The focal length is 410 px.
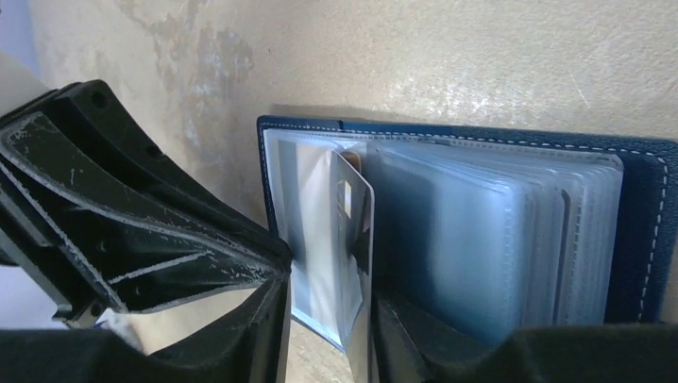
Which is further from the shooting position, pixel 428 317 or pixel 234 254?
pixel 234 254

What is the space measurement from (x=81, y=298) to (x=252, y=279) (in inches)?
3.24

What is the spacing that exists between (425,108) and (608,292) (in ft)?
0.241

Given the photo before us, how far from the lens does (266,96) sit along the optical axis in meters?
0.199

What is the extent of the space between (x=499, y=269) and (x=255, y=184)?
0.152 m

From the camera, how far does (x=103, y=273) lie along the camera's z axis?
0.183m

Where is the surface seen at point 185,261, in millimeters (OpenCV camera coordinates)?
(-71, 33, 189)

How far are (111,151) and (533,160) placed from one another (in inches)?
6.59

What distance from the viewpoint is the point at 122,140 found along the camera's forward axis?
182 mm

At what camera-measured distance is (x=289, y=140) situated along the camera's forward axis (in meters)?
0.178

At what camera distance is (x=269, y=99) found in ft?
0.648

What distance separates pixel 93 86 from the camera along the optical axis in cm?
18.0

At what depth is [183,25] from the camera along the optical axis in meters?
0.248

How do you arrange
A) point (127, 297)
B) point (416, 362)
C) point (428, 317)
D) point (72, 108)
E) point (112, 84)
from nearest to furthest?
point (416, 362), point (428, 317), point (72, 108), point (127, 297), point (112, 84)

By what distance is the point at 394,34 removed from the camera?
0.139 m

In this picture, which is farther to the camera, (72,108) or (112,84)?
(112,84)

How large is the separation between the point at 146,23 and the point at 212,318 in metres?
0.219

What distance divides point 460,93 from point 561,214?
0.050 metres

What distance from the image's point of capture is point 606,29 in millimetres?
96

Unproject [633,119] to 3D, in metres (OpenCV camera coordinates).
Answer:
(0.068, -0.017, 0.095)

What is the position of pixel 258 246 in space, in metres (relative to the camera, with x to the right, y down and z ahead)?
(-0.037, 0.025, 0.186)

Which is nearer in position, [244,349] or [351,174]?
[244,349]

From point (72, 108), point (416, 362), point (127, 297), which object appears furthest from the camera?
point (127, 297)
